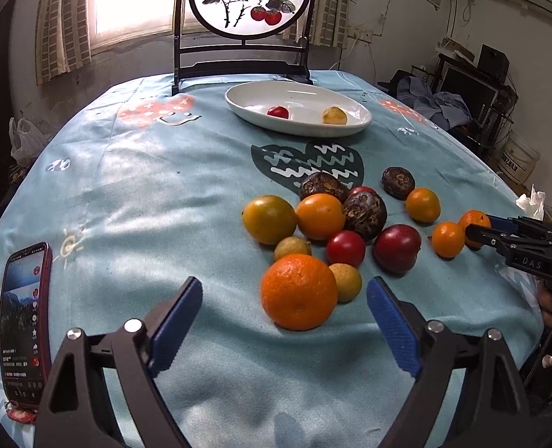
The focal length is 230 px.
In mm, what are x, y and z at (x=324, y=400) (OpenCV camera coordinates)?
(27, 103, 105)

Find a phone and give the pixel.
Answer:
(25, 315)

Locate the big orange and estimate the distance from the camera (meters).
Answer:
(299,292), 0.120 meters

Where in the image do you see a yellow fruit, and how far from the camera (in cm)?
(334,115), 31.6 cm

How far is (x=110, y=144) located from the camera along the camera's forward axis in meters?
0.27

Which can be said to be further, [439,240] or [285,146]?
[285,146]

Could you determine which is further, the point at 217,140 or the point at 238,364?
the point at 217,140

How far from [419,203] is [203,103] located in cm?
39.4

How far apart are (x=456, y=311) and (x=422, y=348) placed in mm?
139

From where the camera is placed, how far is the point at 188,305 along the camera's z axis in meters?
0.10

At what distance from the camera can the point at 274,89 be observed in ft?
1.42

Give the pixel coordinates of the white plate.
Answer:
(245, 105)

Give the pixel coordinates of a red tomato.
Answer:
(277, 111)

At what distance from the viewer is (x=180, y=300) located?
0.290ft

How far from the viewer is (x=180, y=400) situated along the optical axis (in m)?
0.10

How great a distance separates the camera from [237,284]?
16.0 centimetres

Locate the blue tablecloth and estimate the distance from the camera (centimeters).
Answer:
(140, 186), 21.7 centimeters

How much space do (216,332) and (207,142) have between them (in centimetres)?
23.7

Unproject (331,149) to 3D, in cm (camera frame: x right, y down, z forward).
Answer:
(7.6, -10.1, 30.0)

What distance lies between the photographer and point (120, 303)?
5.22 inches

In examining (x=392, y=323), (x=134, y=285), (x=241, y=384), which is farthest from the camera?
(x=134, y=285)

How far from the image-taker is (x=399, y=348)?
70mm

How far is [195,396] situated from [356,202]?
0.19 m
